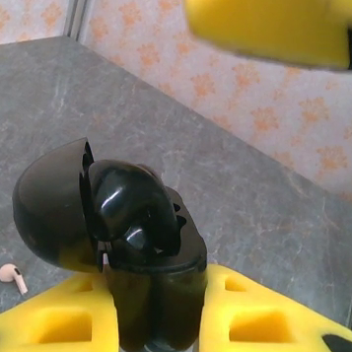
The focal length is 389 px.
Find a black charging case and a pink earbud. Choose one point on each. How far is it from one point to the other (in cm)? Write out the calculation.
Black charging case: pixel (138, 255), depth: about 7.3 cm
Pink earbud: pixel (13, 277), depth: about 34.6 cm
Difference across the image: about 15.6 cm
Depth difference = 34.6 - 7.3 = 27.3 cm
Total distance = sqrt(difference across the image^2 + depth difference^2) = sqrt(15.6^2 + 27.3^2) = 31.4 cm
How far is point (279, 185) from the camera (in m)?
0.64
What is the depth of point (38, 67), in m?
0.70
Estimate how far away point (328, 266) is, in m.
0.51
